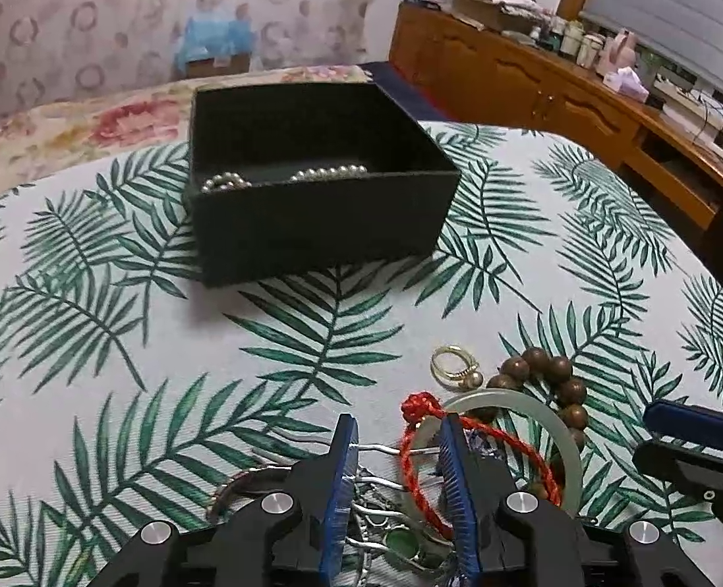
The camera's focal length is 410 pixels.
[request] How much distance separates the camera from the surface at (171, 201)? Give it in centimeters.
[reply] The surface at (171, 201) lies at roughly 23 centimeters from the camera.
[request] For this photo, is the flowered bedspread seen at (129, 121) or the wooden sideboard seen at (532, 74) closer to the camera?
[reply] Depth-wise, of the flowered bedspread seen at (129, 121) and the wooden sideboard seen at (532, 74), the nearer is the flowered bedspread.
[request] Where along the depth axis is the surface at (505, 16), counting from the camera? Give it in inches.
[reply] The distance between the lens and the surface at (505, 16) is 52 inches.
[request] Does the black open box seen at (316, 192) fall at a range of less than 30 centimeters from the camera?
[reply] yes
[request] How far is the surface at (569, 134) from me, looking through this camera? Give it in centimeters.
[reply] Along the camera's viewing axis, the surface at (569, 134) is 123 centimeters out.
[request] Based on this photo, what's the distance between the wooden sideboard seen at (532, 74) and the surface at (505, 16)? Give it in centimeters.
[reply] The vector from the wooden sideboard seen at (532, 74) to the surface at (505, 16) has a length of 33 centimeters.
